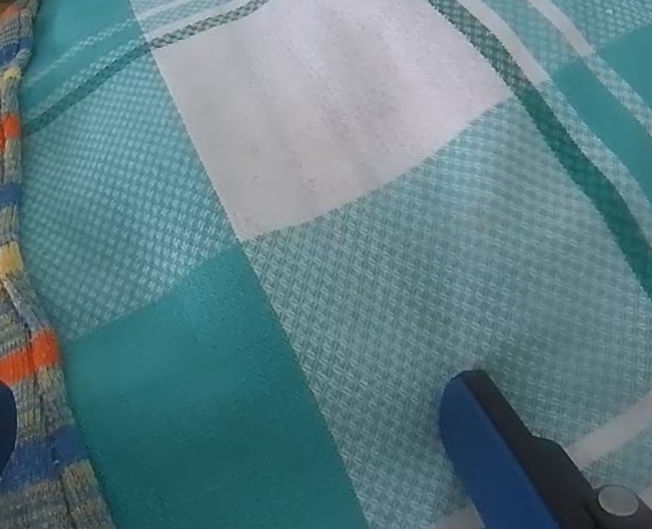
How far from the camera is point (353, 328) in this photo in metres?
0.116

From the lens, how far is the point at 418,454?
0.335ft

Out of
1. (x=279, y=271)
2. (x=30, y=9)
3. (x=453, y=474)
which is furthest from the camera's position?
(x=30, y=9)

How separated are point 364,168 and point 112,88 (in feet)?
0.289

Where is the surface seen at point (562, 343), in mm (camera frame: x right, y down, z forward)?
(46, 15, 106)

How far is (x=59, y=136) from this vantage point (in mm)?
163

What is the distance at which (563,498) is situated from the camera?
7.4 cm

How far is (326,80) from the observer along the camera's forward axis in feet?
0.490

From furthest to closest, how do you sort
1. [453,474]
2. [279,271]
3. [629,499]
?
1. [279,271]
2. [453,474]
3. [629,499]

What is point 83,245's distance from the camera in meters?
0.140

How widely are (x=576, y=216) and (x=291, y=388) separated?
69 mm

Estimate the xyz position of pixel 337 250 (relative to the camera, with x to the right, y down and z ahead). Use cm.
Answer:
(0.3, -0.3, 12.4)

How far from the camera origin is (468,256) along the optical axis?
0.387 feet

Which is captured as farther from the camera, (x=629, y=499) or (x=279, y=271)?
(x=279, y=271)

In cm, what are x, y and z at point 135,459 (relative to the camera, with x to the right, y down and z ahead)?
(-3.7, 4.0, 10.9)

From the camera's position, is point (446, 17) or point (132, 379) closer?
point (132, 379)

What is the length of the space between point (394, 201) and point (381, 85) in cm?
3.6

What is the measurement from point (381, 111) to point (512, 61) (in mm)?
38

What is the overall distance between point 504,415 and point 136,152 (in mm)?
114

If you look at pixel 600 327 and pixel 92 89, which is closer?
pixel 600 327

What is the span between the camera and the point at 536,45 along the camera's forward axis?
0.462 ft

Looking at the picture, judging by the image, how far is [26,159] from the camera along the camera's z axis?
0.530 ft
